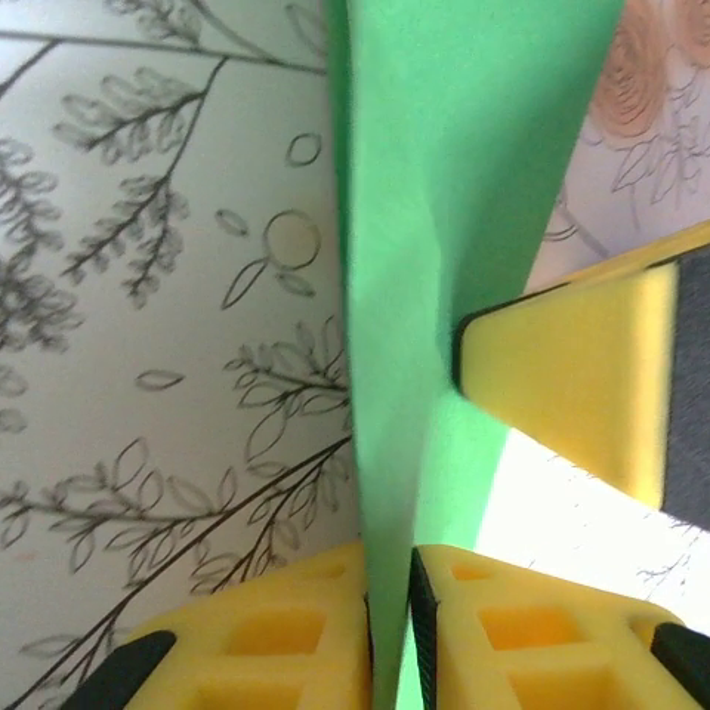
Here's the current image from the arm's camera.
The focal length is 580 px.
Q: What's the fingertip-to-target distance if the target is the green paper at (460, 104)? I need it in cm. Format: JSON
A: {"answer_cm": 8.1}
